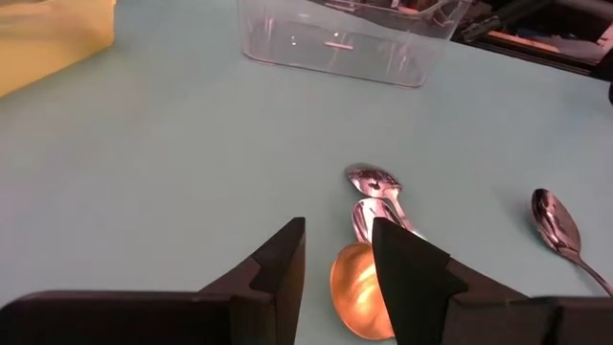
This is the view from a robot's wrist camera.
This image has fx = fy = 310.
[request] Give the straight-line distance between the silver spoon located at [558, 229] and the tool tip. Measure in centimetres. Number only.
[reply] 21.2
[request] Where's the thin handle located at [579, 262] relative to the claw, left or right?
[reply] right
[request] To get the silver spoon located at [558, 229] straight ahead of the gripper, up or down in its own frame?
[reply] down
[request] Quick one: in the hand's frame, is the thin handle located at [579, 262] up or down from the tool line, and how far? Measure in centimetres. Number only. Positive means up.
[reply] -7.8
